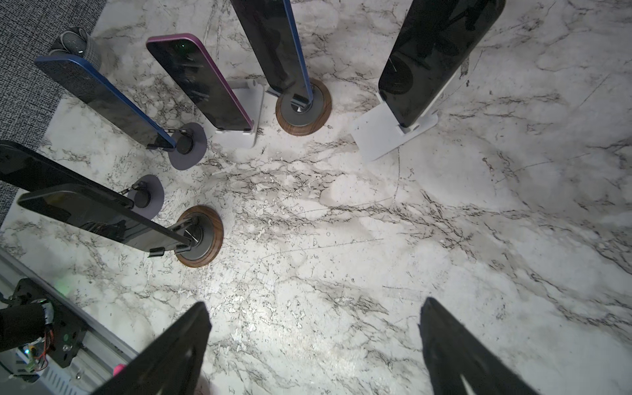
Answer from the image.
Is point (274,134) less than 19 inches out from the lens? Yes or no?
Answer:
Yes.
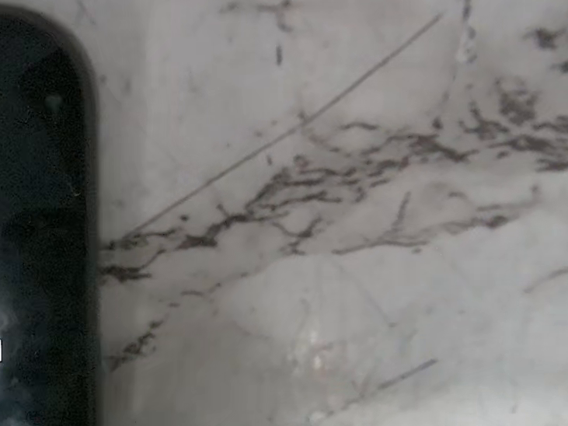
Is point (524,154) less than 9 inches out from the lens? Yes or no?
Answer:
Yes.
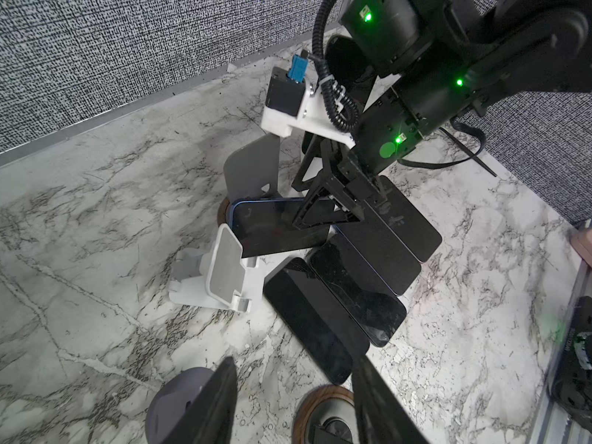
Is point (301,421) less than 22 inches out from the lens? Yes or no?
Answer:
Yes.
